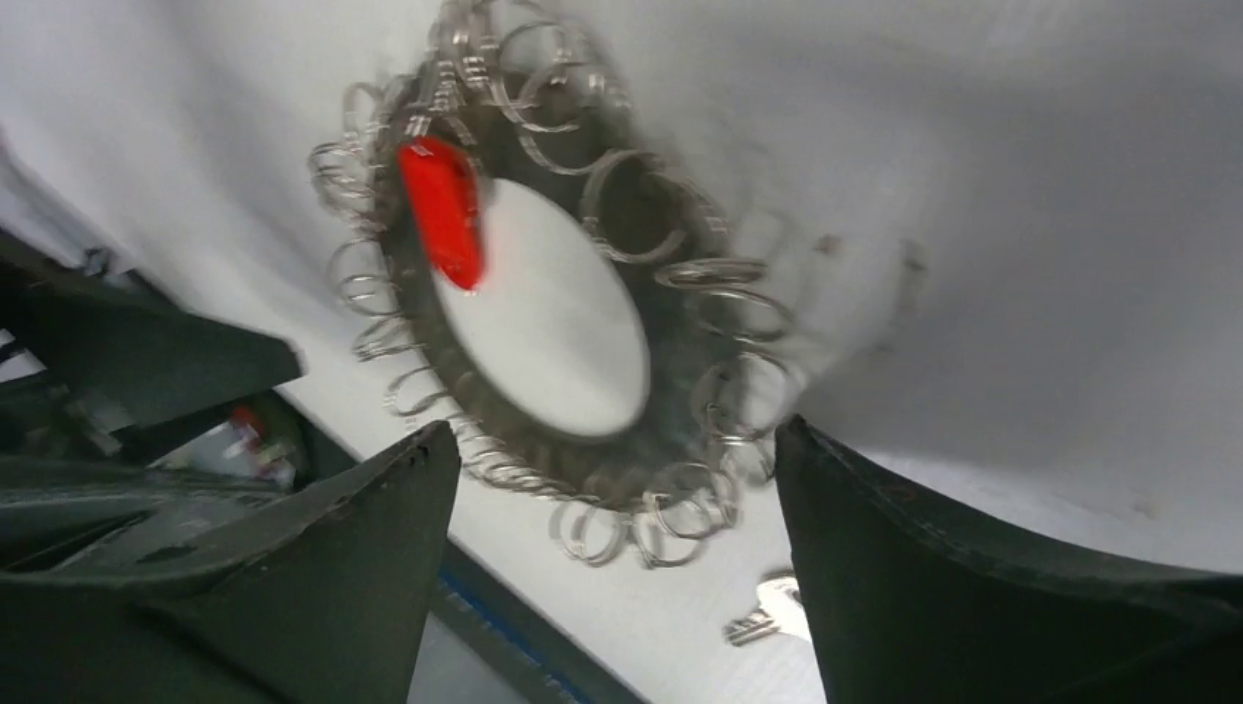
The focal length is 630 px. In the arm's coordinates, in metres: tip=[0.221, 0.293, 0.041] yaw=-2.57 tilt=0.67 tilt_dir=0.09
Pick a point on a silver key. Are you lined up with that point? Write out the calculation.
Silver key: at (779, 616)
Where the gripper would land, going straight down: (677, 378)
Offset right in the image ~ 0.039 m
Offset up in the image ~ -0.072 m
Image right, in the arm's axes = (cos(yaw), sin(yaw)) = (cos(-2.57), sin(-2.57)) = (-0.841, -0.541)
Image up, in the arm's axes = (-sin(yaw), cos(yaw)) = (0.541, -0.841)
Move = offset right * image right + offset up * image up = 0.039 * (-0.841, -0.541) + (-0.072) * (0.541, -0.841) = (-0.072, 0.039) m
Goal = tip + move = (0.221, 0.293) + (-0.072, 0.039) = (0.149, 0.332) m
Distance to move = sqrt((-0.072)**2 + 0.039**2) = 0.082 m
Lined up (within 0.02 m)? 0.082 >= 0.02, so no
